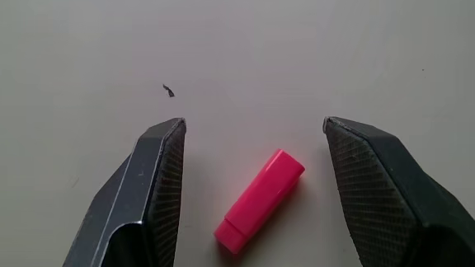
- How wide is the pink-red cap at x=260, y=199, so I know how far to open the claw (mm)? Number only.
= 11
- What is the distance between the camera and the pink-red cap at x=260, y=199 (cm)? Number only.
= 10.2
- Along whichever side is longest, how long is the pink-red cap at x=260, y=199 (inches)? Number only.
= 1.4
